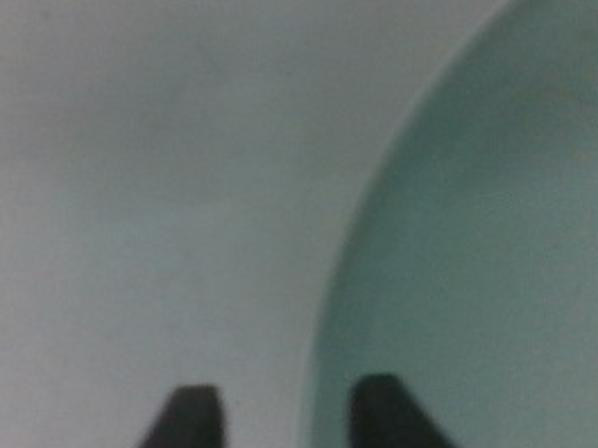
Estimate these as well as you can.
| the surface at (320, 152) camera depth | 17 cm |
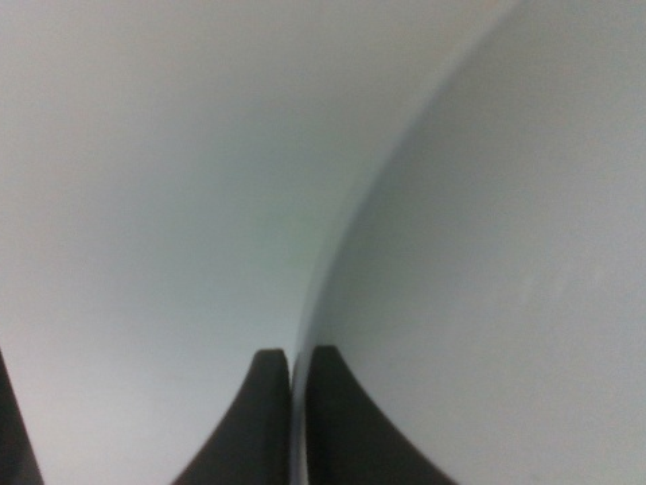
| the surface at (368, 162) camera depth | 15 cm |
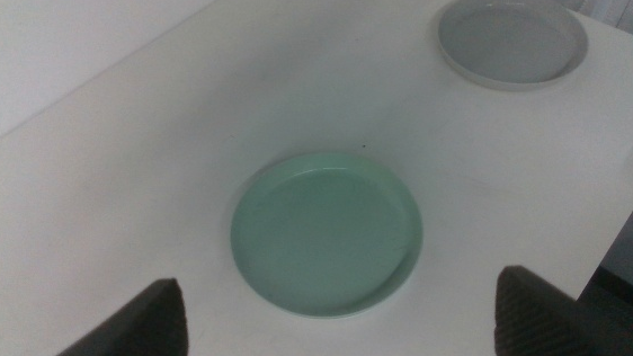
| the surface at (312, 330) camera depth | 46 cm |
